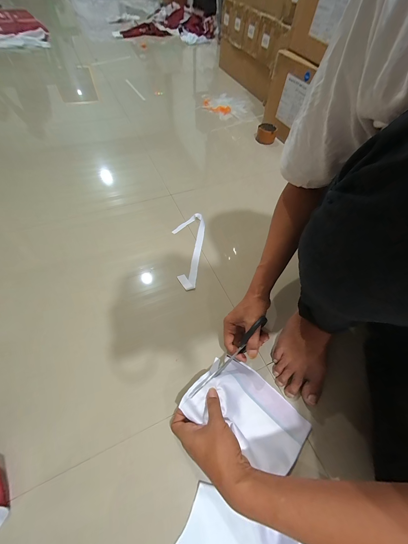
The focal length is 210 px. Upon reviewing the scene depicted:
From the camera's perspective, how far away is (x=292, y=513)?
0.214 m

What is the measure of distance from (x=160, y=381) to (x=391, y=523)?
35.2cm

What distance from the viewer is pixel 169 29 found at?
71.19 inches

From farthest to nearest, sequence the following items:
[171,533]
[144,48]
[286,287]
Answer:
[144,48] > [286,287] > [171,533]

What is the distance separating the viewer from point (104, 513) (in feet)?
1.014

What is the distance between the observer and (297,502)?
0.716 ft

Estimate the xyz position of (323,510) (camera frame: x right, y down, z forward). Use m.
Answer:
(0.121, 0.243, 0.204)

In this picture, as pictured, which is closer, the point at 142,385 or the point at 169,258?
the point at 142,385

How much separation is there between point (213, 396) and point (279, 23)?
142.3cm

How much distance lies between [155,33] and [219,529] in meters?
2.674

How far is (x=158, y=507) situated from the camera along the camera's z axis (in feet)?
1.043

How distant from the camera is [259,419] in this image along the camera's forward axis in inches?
15.36

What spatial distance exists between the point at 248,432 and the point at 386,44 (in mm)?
517

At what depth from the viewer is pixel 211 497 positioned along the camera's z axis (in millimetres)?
324

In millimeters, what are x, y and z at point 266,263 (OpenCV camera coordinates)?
(128, -16, 429)

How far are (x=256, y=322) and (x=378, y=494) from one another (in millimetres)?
241

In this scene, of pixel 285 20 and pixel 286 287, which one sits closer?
pixel 286 287

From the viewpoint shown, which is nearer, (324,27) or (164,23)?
(324,27)

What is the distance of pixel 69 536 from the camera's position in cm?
29.4

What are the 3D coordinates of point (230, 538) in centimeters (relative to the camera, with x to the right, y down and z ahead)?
(4.0, 39.9, 30.1)

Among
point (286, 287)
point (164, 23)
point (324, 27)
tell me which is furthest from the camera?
point (164, 23)

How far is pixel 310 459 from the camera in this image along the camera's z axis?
1.194 feet

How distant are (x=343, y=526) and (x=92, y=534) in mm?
342
